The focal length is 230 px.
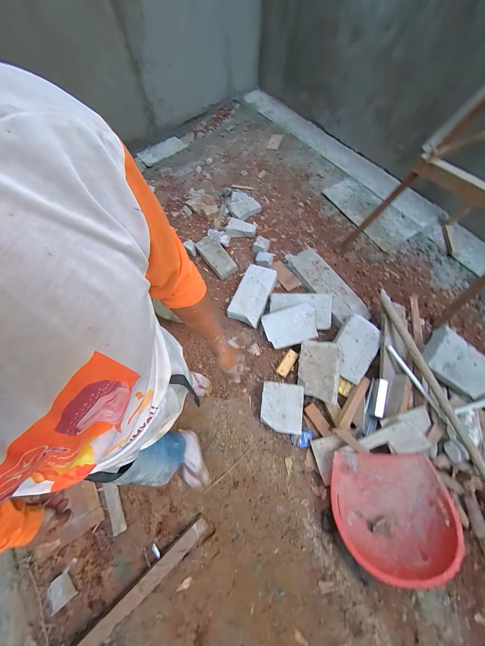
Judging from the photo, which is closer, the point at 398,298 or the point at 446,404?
the point at 446,404

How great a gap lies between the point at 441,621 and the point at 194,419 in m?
1.291

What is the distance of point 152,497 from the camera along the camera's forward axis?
42.37 inches

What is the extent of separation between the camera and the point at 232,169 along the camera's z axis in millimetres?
2189

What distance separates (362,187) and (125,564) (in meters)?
2.920

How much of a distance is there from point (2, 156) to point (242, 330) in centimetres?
133.1

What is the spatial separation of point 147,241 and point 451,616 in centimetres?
172.5

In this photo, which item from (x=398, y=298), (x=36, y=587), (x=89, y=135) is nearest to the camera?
(x=89, y=135)

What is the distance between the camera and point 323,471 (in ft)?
3.534

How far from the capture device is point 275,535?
1.038 meters

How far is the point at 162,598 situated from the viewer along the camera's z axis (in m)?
0.948

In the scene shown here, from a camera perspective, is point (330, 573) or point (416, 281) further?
point (416, 281)

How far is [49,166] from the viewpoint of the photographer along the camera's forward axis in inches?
5.04

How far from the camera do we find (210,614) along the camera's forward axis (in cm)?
93.2

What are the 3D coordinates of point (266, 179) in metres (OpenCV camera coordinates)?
(0.221, -1.357, 2.145)

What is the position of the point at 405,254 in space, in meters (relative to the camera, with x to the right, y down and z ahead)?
(1.246, -0.525, 1.744)

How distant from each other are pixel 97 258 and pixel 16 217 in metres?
0.045

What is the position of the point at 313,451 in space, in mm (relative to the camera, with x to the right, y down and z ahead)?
(351, 635, 1121)

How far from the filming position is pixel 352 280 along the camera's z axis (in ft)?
5.355

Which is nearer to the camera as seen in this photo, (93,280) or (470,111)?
(93,280)

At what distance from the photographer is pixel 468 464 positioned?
1.045 meters

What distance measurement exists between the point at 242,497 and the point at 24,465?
1.212 meters

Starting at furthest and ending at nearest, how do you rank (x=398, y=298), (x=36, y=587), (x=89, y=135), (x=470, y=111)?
(x=398, y=298), (x=36, y=587), (x=470, y=111), (x=89, y=135)
